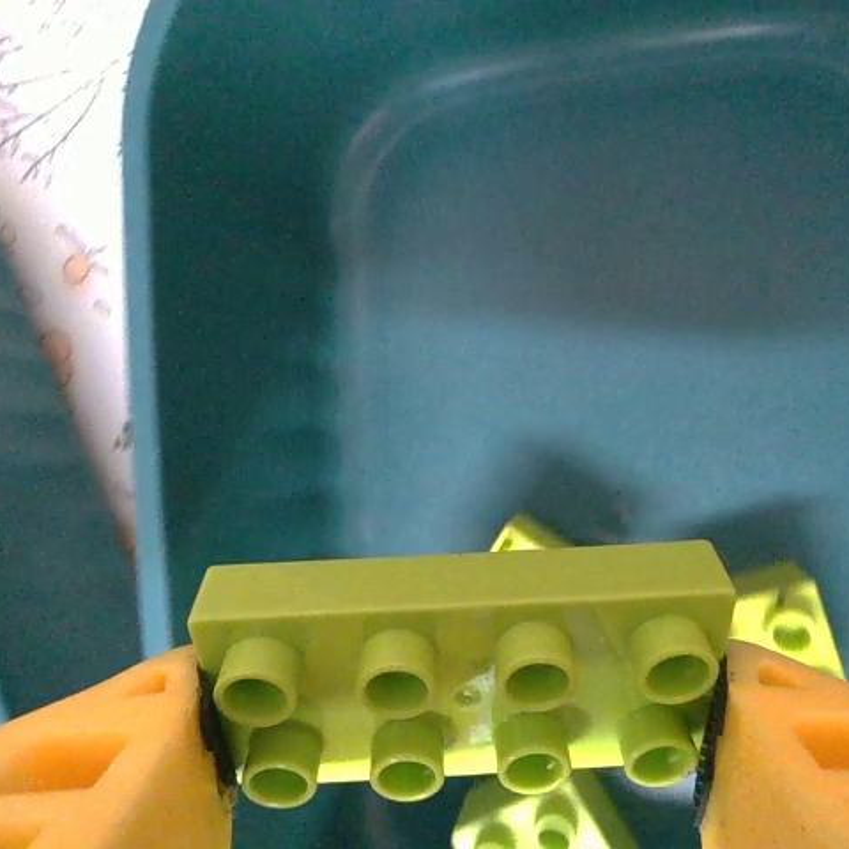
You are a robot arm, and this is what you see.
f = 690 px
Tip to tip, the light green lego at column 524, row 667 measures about 6 centimeters.
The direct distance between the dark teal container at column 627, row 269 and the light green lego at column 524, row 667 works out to 11 centimeters.
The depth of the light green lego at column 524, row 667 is 8 centimeters.
